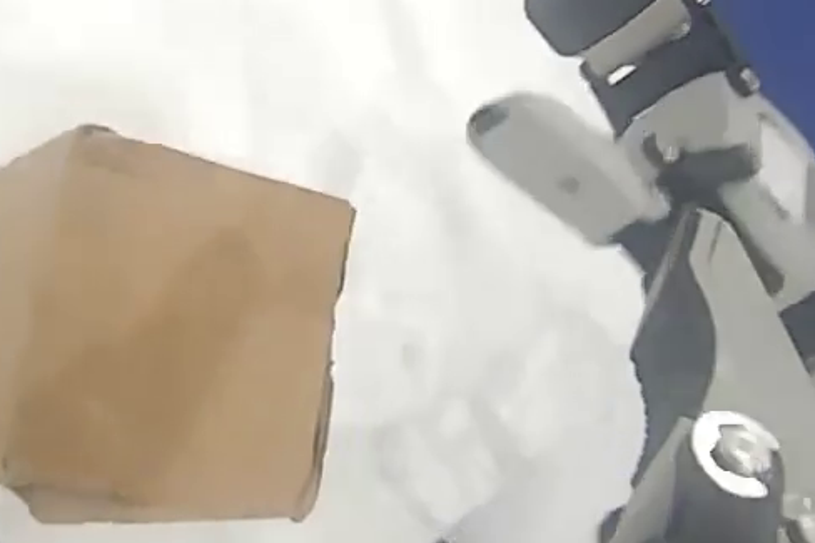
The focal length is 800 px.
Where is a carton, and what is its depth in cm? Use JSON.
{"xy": [147, 329], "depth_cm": 17.9}
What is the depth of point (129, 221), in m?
0.180
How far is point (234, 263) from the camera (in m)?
0.194
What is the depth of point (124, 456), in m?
0.172
